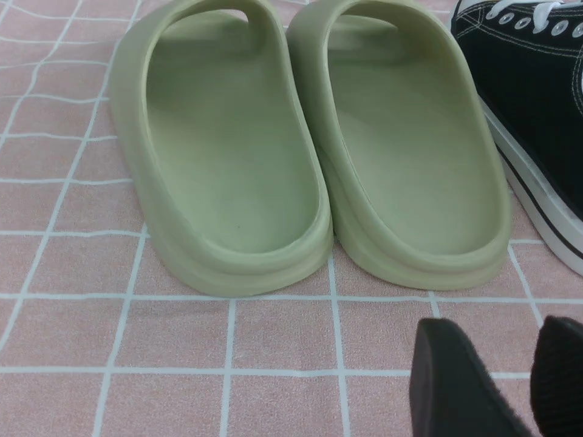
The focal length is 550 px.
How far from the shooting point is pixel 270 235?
0.267 metres

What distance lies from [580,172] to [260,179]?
0.530ft

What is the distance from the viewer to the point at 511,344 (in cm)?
25.4

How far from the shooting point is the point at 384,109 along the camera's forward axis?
354 mm

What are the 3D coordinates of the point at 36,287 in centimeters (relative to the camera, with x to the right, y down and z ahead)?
(-12.2, 3.3, 26.2)

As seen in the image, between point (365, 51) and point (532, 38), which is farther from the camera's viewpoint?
point (365, 51)

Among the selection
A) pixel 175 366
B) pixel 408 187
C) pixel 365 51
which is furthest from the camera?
pixel 365 51

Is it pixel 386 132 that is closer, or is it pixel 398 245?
pixel 398 245

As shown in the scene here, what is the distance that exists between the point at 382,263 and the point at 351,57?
7.63 inches

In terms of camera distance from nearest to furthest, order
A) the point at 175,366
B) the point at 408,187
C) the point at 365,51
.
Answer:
1. the point at 175,366
2. the point at 408,187
3. the point at 365,51

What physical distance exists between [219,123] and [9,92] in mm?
158

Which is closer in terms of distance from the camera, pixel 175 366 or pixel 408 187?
pixel 175 366

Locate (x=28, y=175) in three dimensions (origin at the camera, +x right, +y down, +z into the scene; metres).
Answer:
(-0.153, -0.025, 0.319)

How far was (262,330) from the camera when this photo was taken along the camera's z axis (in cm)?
25.2

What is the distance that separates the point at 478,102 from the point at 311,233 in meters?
0.138

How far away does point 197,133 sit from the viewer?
327mm

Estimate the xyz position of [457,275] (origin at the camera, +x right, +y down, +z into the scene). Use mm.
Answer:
(80, 28, 264)

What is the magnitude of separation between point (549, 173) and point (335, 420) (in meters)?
0.175

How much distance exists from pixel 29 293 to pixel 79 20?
29.0cm

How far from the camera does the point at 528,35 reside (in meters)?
0.316

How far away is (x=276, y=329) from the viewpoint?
0.252 meters

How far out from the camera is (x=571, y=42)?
289mm

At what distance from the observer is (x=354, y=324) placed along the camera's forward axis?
10.09 inches
